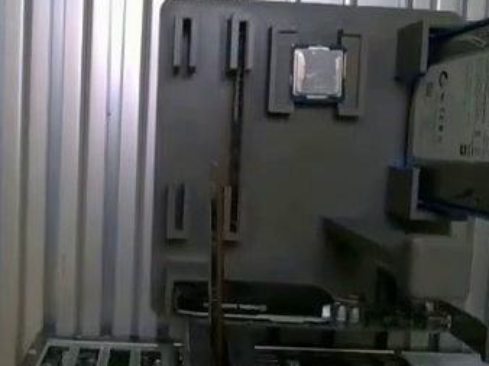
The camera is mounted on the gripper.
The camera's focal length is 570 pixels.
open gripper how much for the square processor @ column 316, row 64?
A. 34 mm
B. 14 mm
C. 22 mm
A
